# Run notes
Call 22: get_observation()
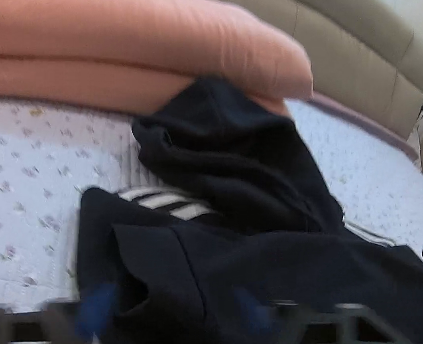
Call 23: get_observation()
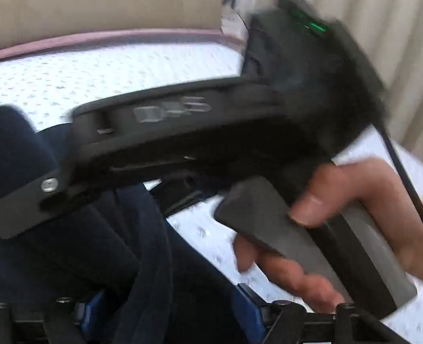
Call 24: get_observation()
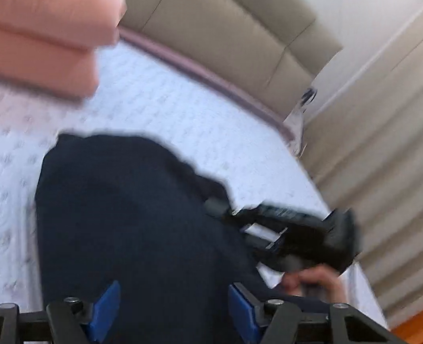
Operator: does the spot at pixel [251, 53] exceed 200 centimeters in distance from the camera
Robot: no
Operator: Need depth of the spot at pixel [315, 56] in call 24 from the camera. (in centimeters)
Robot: 135.9 centimeters
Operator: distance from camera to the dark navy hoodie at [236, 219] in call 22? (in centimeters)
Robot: 30.5 centimeters
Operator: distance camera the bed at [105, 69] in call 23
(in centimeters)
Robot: 71.2 centimeters
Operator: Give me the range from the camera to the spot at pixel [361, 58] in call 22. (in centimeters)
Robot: 112.2 centimeters
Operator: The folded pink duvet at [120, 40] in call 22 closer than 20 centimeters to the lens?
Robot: no
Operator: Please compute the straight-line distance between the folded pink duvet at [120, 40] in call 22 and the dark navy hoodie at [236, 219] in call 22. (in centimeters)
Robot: 28.6 centimeters
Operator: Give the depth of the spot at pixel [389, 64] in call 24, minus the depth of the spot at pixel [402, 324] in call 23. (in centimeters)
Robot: 137.0 centimeters
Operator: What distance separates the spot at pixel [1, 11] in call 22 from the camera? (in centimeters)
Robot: 30.1 centimeters
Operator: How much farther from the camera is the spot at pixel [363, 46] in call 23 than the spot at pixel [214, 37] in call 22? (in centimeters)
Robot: 77.7 centimeters
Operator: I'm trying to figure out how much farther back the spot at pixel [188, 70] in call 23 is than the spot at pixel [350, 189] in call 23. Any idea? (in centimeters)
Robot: 70.0 centimeters
